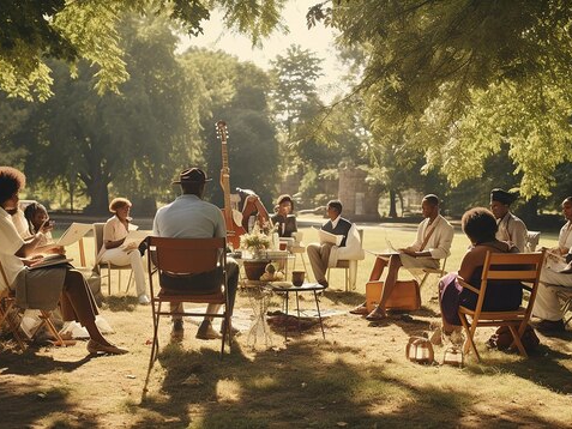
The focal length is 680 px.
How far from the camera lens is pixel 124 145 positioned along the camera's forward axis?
37345mm

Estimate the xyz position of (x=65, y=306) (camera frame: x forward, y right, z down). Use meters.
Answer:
(7.10, -2.30, 0.95)

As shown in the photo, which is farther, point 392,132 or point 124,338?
point 392,132

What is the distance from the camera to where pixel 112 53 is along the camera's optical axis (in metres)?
18.1

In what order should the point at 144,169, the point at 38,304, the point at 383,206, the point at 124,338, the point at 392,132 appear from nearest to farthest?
the point at 38,304
the point at 124,338
the point at 392,132
the point at 144,169
the point at 383,206

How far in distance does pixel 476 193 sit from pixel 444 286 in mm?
35920

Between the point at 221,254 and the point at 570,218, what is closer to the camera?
the point at 221,254

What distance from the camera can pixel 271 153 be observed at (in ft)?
161

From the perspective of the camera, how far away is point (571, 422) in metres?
4.68

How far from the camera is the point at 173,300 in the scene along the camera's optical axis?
657 cm

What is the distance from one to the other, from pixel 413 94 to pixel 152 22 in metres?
35.5

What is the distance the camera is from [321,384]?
5733mm

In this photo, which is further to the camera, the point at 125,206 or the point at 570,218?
the point at 125,206

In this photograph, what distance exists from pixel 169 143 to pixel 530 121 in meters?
28.4

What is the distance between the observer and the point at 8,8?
975 centimetres

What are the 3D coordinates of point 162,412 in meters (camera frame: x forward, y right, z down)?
(4.96, -0.90, 1.45)

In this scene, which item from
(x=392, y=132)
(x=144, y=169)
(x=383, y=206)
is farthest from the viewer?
(x=383, y=206)

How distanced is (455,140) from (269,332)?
8.76 m

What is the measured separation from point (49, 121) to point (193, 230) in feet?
114

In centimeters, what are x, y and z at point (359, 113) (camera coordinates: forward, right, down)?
(964, 104, -144)

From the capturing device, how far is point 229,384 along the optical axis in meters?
5.76

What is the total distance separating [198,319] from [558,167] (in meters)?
29.5

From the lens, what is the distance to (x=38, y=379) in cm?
585
